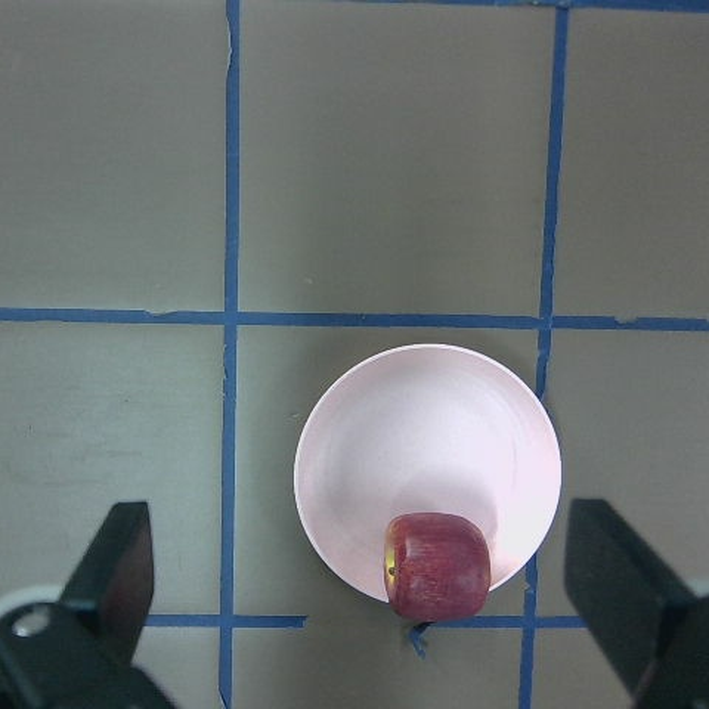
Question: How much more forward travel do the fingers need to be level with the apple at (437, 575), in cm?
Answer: 27.4

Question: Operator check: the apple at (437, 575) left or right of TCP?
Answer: right

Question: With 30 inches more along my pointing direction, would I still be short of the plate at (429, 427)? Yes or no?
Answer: no

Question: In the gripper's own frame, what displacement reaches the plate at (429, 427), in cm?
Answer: right by 7.4; down by 9.5; forward by 36.0

